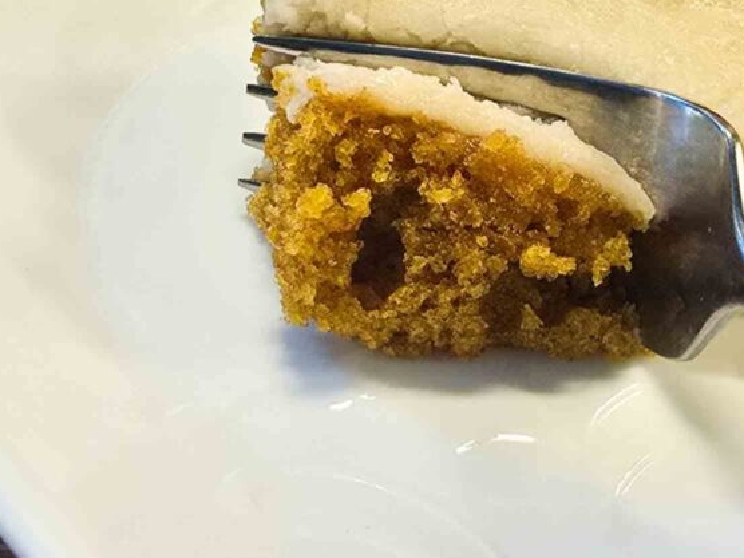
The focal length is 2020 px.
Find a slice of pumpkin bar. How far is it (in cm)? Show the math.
Location: (442, 218)
Opposite edges: (266, 151), (625, 292)
Size in the image = sqrt((625 - 266)**2 + (292 - 151)**2) = 386 px
Actual size ~ 5.6 cm
Distance from the camera = focal length * actual size / size in the image = 2020 * 5.6 / 386 = 29.3 cm
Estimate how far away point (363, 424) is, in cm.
28.4
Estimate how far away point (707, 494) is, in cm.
27.7
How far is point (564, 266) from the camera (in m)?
0.29
